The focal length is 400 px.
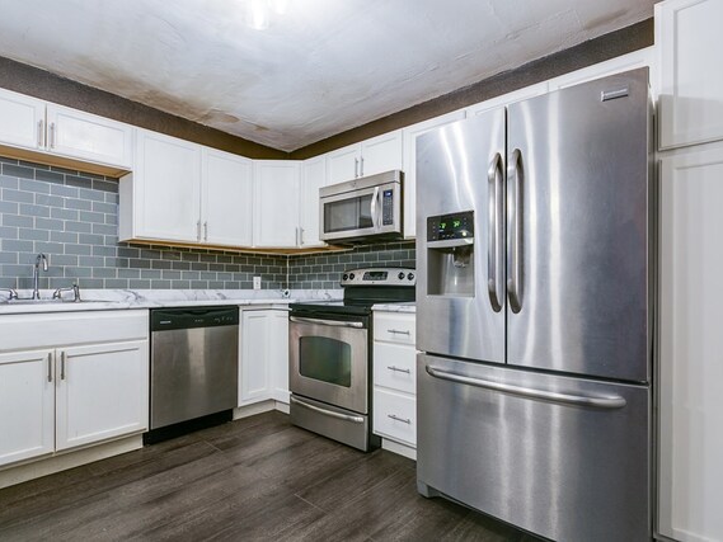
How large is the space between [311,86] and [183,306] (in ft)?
5.52

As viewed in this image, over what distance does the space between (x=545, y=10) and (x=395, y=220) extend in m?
1.35

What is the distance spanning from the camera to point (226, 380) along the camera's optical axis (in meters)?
2.82

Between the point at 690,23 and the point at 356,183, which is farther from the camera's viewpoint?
the point at 356,183

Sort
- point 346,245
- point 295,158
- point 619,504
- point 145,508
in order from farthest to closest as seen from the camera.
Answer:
point 295,158, point 346,245, point 145,508, point 619,504

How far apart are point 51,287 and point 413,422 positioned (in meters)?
2.41

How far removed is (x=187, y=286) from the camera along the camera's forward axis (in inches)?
128

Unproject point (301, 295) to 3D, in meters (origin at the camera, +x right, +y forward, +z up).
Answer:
(-0.57, 3.80, -0.23)

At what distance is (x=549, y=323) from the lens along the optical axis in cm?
148

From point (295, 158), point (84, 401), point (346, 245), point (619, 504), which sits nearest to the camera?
point (619, 504)

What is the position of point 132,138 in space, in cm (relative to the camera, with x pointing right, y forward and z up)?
(-155, 271, 89)

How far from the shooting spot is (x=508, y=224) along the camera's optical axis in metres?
1.57

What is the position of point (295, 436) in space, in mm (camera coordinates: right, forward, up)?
(-435, 2633, -1087)

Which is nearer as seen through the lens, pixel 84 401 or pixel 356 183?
pixel 84 401

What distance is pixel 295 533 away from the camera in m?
1.61

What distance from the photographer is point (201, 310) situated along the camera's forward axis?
106 inches

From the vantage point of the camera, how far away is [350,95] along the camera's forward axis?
9.21 ft

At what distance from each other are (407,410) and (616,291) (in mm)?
1281

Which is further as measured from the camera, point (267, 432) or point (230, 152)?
point (230, 152)

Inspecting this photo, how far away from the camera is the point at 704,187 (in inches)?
53.4

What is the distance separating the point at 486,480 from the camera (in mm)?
1625

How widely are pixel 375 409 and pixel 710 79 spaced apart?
2.10m

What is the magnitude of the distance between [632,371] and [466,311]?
609mm
